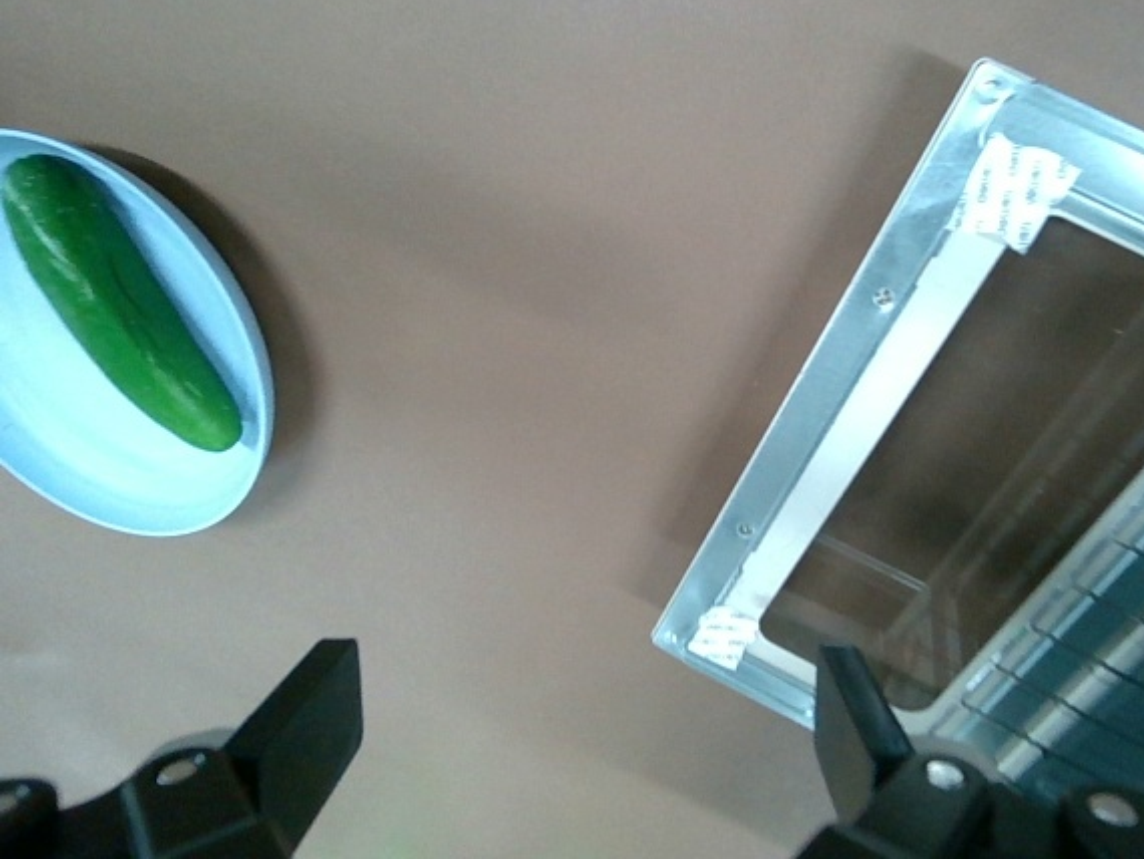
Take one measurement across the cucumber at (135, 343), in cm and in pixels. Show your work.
Real size ≈ 15.8 cm
Edge pixels: (23, 159), (200, 449)
Apparent size = √((200 - 23)² + (449 - 159)²) = 340 px
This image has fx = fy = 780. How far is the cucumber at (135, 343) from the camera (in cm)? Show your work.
Depth = focal length × real size / apparent size = 780 × 15.8 / 340 = 36.2 cm
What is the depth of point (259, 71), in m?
0.34
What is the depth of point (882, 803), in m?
0.09
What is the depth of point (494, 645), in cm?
45.6
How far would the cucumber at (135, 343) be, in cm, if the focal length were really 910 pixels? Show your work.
Depth = focal length × real size / apparent size = 910 × 15.8 / 340 = 42.3 cm
